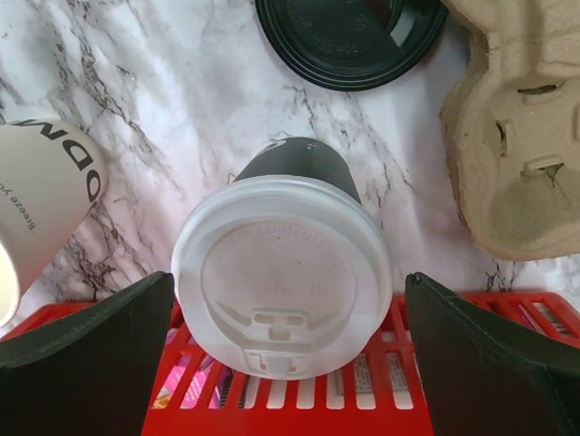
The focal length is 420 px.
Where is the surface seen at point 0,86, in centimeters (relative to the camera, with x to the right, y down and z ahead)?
(-17.3, -7.8, 25.5)

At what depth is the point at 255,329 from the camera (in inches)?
6.55

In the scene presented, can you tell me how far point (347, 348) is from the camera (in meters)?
0.164

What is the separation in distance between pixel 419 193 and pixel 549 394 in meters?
0.207

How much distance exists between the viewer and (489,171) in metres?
0.187

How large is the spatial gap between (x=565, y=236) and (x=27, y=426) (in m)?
0.222

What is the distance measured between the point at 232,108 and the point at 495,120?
0.144 metres

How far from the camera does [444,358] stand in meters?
0.107

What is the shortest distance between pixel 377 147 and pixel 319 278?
12.3cm

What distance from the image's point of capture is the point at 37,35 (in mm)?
239

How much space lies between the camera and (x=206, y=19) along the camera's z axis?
8.89 inches

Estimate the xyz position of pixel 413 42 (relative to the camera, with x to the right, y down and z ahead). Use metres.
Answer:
(0.061, -0.087, 0.207)

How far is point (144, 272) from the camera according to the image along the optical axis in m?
0.311

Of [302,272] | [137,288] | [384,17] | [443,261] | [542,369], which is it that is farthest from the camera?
[443,261]

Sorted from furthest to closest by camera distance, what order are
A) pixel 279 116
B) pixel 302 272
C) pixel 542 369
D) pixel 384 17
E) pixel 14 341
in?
pixel 279 116, pixel 384 17, pixel 302 272, pixel 14 341, pixel 542 369

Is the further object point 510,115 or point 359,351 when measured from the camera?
point 510,115

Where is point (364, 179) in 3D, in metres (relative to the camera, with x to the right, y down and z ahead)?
(0.046, -0.024, 0.259)

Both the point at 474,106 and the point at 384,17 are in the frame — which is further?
the point at 384,17

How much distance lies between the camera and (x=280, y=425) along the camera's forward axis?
0.628 ft

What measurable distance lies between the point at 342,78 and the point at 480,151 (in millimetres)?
80

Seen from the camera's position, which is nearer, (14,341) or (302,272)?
(14,341)

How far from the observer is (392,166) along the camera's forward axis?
0.253m

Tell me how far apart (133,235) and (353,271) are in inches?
7.77
